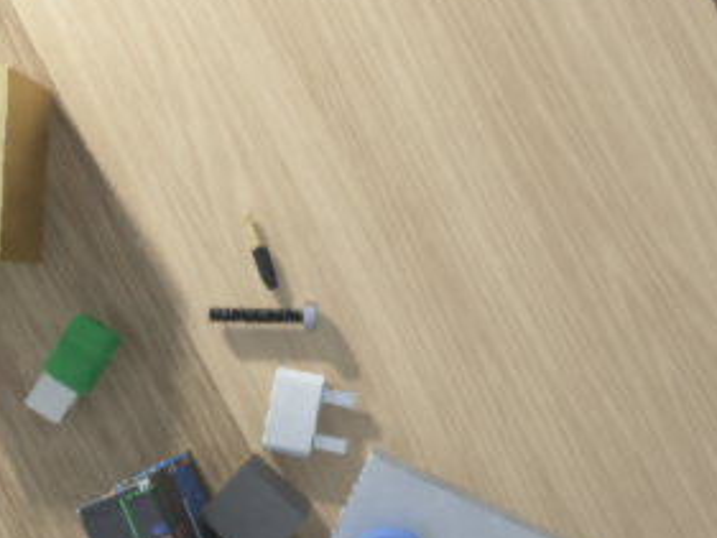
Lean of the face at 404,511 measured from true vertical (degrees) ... 90
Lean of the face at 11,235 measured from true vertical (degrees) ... 1
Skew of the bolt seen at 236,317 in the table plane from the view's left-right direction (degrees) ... 1
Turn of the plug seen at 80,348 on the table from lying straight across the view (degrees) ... 58
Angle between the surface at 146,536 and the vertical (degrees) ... 90
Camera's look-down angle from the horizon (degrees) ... 87
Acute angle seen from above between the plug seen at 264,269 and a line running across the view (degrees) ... 70
